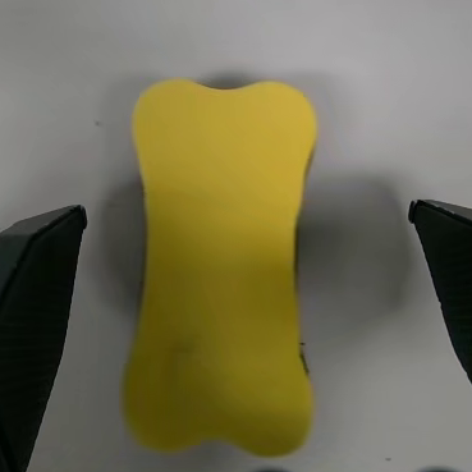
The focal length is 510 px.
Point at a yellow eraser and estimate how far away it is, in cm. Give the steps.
Position in the image: (216, 371)
Opposite edges: (217, 438), (222, 89)
Apparent size = sqrt((222 - 217)^2 + (438 - 89)^2) = 349 px
Physical size ≈ 6.6 cm
Depth = focal length * physical size / apparent size = 510 * 6.6 / 349 = 9.6 cm
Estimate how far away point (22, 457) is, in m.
0.069
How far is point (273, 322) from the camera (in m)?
0.093
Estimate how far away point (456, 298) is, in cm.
8.7
